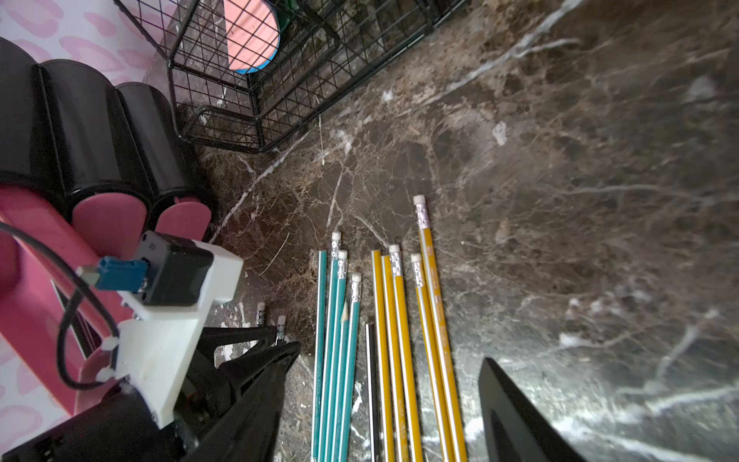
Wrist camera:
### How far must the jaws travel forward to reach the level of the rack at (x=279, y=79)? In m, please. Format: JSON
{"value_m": 0.208}

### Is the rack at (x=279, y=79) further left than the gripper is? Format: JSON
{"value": true}

